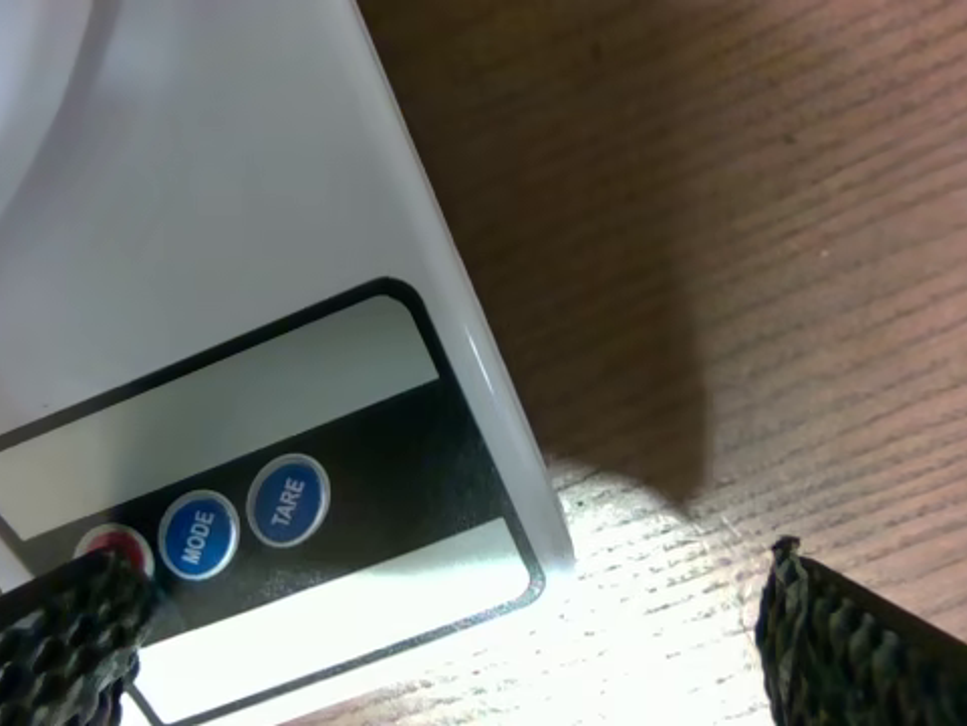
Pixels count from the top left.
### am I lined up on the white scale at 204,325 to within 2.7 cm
nope

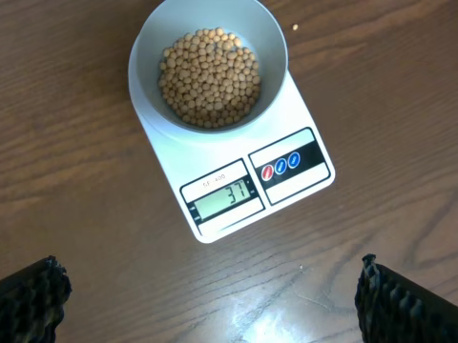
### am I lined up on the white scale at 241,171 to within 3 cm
nope

